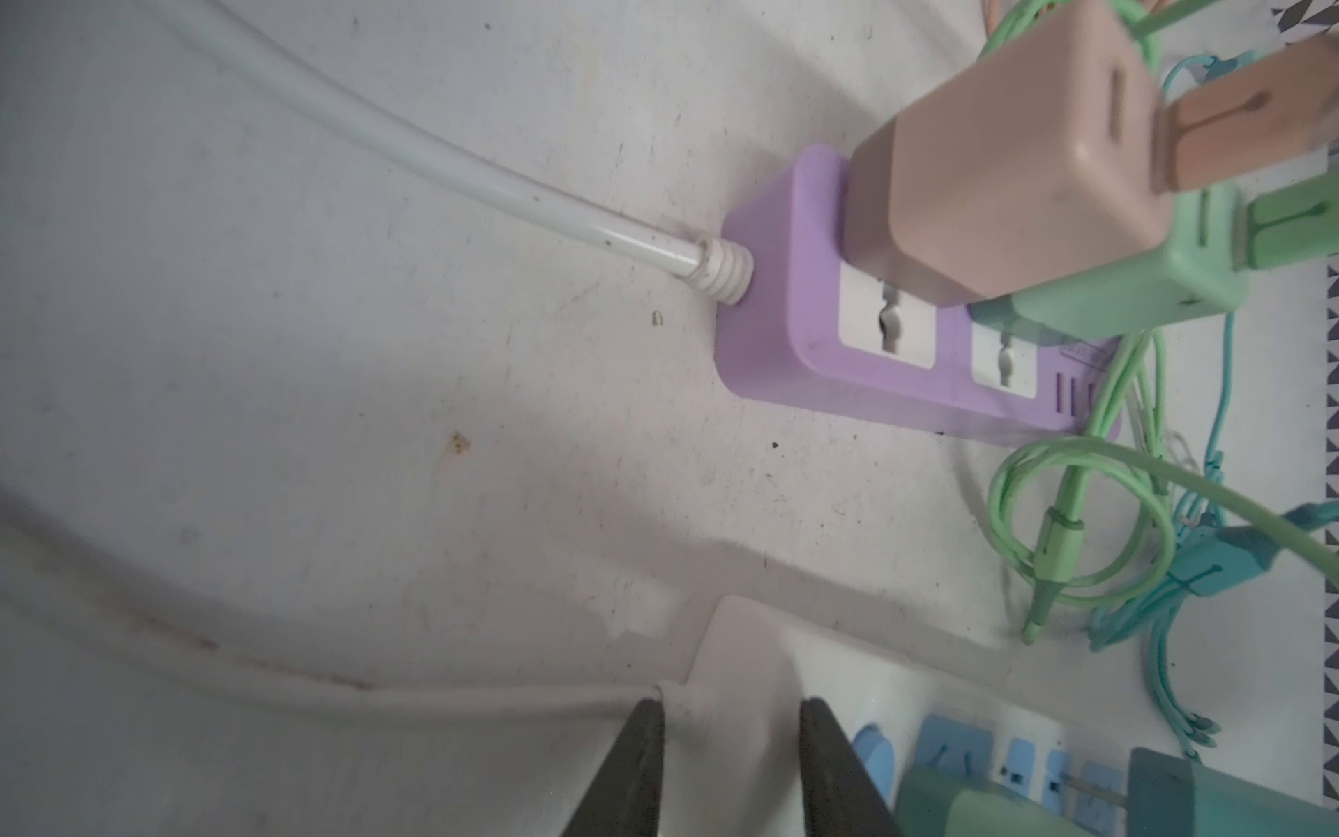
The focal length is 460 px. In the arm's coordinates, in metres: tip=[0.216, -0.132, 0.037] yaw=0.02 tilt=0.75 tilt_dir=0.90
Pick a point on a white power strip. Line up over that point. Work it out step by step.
White power strip: pixel (761, 653)
Going straight down, the gripper lands at: (708, 722)
Error right in the picture: about 0.010 m
Error up in the picture: about 0.013 m
Picture right, in the arm's axes = (cos(yaw), sin(yaw)) = (cos(0.02), sin(0.02)) = (1.000, 0.020)
Picture up, in the arm's axes = (-sin(yaw), cos(yaw)) = (-0.020, 1.000)
Move = error right * picture right + error up * picture up = 0.010 * (1.000, 0.020) + 0.013 * (-0.020, 1.000) = (0.010, 0.013) m
New position = tip + move = (0.216, -0.132) + (0.010, 0.013) = (0.226, -0.119) m
Length of the move = sqrt(0.010^2 + 0.013^2) = 0.016 m
Lined up already (within 0.02 m)? 0.016 < 0.02, so yes
